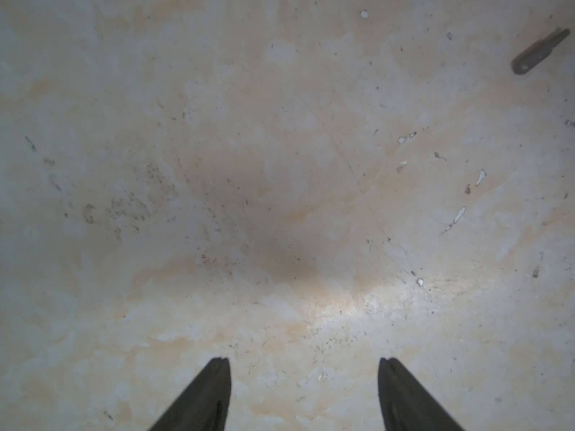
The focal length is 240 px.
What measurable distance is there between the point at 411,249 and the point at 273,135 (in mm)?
101

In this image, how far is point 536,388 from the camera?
14.0cm

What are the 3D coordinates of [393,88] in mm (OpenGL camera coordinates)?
(57, 64, -130)

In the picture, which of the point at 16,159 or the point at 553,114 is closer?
the point at 553,114

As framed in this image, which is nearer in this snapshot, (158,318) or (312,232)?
(312,232)

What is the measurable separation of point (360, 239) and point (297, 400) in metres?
0.113

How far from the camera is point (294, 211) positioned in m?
0.145

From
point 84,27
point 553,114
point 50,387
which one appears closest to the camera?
point 553,114

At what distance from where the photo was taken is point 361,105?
133 millimetres

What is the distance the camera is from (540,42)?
0.118 meters

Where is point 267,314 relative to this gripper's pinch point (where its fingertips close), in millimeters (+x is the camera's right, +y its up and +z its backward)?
(-15, -7, -62)

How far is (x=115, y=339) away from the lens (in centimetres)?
17.3

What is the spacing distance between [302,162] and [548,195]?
0.134m

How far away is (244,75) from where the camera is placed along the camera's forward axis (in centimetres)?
13.9

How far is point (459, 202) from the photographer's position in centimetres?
13.3

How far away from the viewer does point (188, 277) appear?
0.159m

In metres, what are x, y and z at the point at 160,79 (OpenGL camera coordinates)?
(-0.074, 0.074, -0.145)

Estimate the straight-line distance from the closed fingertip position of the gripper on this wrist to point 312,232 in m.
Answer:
0.069

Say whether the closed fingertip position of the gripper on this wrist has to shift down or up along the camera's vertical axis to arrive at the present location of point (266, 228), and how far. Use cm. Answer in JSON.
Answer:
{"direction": "up", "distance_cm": 4.5}

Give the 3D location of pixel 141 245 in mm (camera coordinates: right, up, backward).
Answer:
(-96, -19, -161)

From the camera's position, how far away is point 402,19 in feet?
0.410

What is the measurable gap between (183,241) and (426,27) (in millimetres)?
177

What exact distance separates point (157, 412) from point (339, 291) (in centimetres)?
16.1

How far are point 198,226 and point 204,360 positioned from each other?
0.289 ft

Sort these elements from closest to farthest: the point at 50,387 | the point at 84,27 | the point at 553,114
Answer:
1. the point at 553,114
2. the point at 84,27
3. the point at 50,387

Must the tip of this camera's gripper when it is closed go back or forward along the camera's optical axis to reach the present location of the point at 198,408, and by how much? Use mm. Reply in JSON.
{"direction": "back", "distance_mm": 28}

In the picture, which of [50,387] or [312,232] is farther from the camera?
[50,387]
